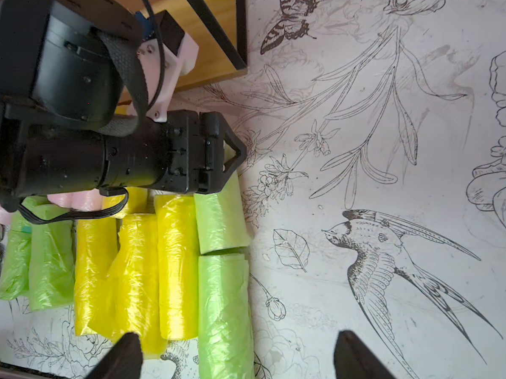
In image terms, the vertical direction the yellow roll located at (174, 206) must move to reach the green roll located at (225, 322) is down.
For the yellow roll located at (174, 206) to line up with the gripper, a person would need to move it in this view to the right.
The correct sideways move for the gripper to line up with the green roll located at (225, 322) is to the left.
